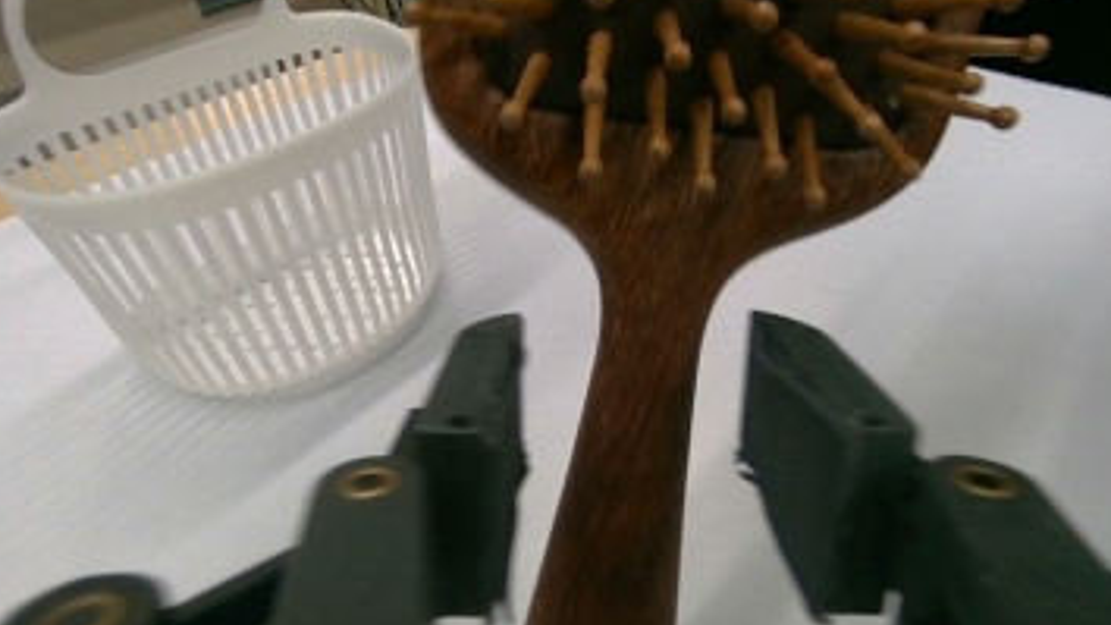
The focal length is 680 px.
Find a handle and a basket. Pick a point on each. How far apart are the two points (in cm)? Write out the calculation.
Handle: at (638, 391), depth ≈ 9.0 cm
Basket: at (221, 221), depth ≈ 19.2 cm
Difference across the image ≈ 11.4 cm
Depth difference = 19.2 - 9.0 = 10.2 cm
Total distance = sqrt(difference across the image^2 + depth difference^2) = sqrt(11.4^2 + 10.2^2) = 15.3 cm
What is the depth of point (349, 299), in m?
0.237
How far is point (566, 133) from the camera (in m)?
0.102
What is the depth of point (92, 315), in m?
0.284
